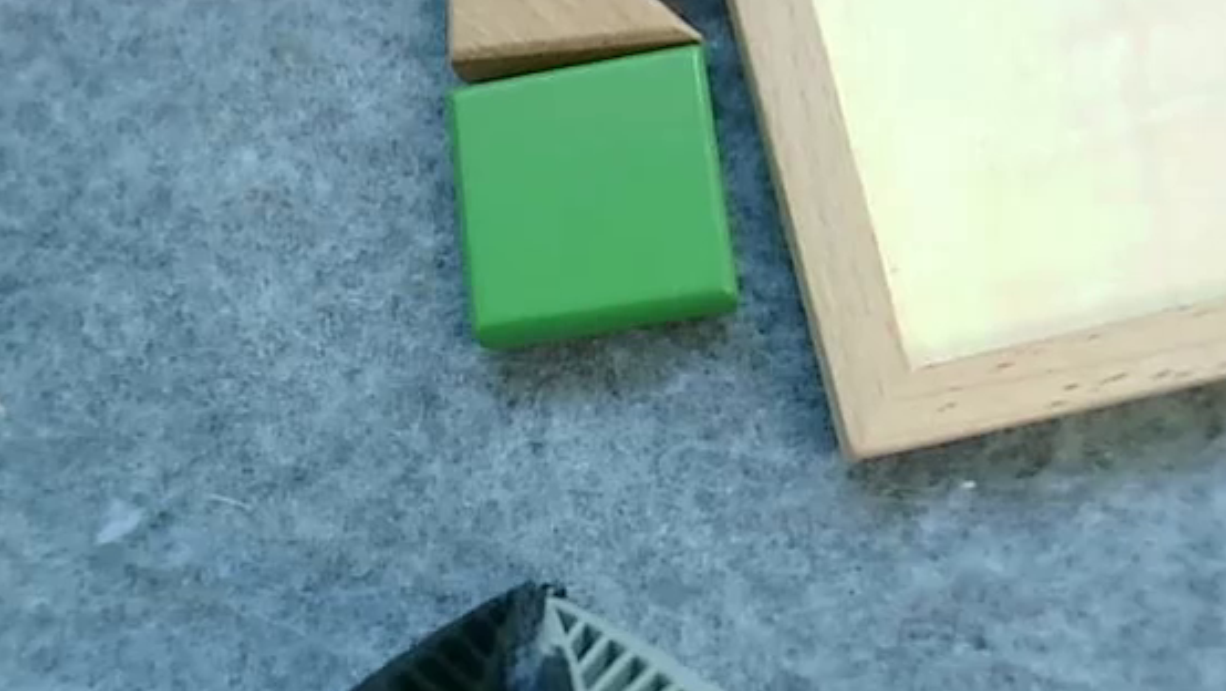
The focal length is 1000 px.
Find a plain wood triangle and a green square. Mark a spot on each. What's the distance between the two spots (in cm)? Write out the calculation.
Plain wood triangle: pixel (538, 1), depth ≈ 13.2 cm
Green square: pixel (587, 164), depth ≈ 13.0 cm
Difference across the image ≈ 2.3 cm
Depth difference = 13.2 - 13.0 = 0.2 cm
Distance = √(difference across the image² + depth difference²) = √(2.3² + 0.2²) = 2.3 cm
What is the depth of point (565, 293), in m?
0.13
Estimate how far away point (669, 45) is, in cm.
13.2
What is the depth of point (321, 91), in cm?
14.5
